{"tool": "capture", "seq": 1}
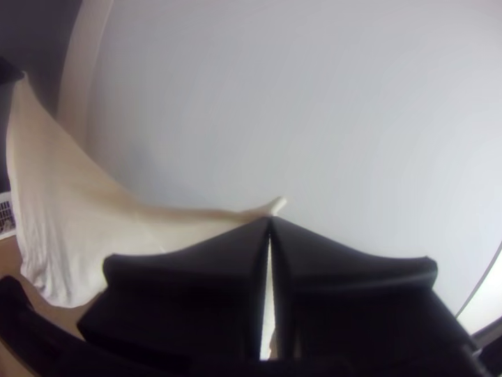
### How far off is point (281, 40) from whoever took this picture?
21.7 inches

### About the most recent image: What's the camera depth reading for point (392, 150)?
20.4 inches

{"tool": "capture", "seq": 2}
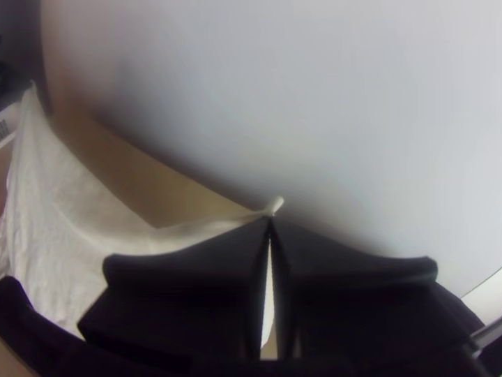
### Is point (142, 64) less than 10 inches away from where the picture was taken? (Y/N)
N

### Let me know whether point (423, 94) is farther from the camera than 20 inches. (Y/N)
N

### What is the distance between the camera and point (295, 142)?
18.6 inches

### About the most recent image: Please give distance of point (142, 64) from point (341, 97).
19.8 inches

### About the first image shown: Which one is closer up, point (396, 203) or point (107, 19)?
Point (396, 203)

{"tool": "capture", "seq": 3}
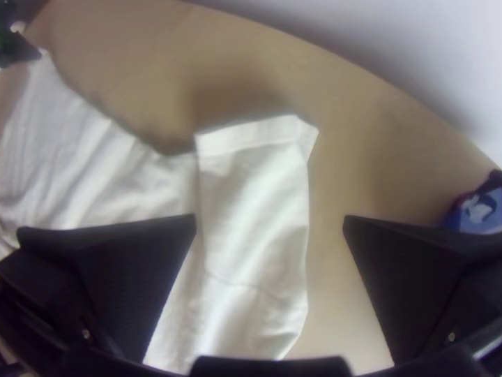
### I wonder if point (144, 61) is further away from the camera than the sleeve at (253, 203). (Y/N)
Y

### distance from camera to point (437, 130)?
7.8 inches

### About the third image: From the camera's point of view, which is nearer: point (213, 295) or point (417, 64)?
Point (213, 295)

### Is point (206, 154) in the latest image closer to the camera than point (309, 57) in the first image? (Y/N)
Y

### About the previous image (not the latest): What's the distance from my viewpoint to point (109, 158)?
20.0 inches

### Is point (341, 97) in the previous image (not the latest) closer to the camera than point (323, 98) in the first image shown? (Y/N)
Y

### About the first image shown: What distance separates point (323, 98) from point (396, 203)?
13.3 inches

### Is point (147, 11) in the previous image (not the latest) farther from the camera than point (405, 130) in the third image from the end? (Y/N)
N

